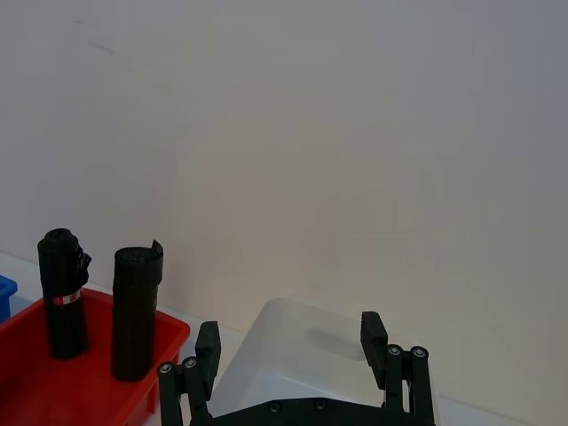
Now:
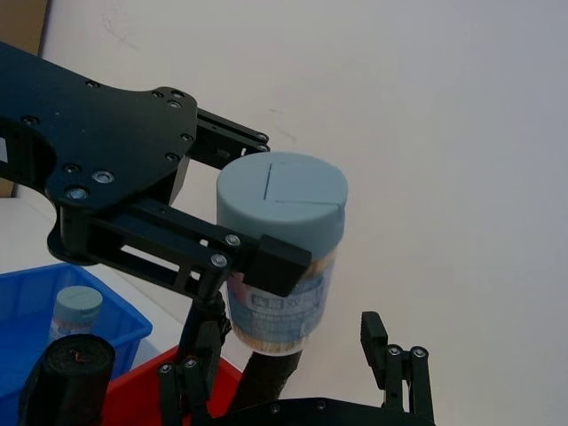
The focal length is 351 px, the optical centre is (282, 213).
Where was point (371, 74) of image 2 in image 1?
out of view
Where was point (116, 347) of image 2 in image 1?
out of view
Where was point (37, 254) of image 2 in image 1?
out of view
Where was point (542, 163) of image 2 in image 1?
[339, 26]
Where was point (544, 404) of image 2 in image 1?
[381, 243]
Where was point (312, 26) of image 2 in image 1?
out of view
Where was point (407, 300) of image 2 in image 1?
[259, 189]
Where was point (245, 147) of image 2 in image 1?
moved
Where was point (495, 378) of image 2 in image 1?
[343, 235]
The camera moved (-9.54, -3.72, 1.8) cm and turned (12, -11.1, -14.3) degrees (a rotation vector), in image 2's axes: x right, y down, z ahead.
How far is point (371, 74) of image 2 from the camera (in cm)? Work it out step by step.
Same point in image 1: out of view, so can't triangulate
Depth ≈ 41.5 cm
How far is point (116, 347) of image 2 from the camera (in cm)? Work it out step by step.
Same point in image 1: out of view, so can't triangulate
Depth ≈ 38.9 cm
